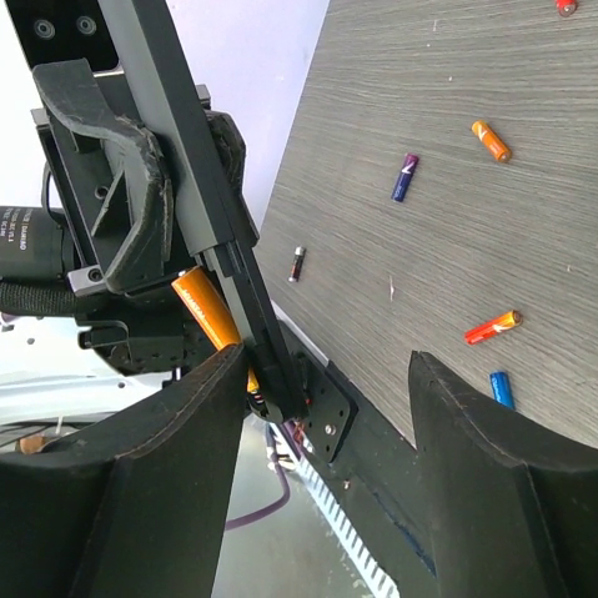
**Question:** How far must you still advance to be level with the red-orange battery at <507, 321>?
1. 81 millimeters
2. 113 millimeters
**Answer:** 2

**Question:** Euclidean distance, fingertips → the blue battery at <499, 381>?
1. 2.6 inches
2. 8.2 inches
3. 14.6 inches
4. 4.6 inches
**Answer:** 2

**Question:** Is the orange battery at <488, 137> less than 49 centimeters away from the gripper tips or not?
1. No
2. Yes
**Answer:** 2

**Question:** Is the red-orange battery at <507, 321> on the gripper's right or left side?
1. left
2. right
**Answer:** 2

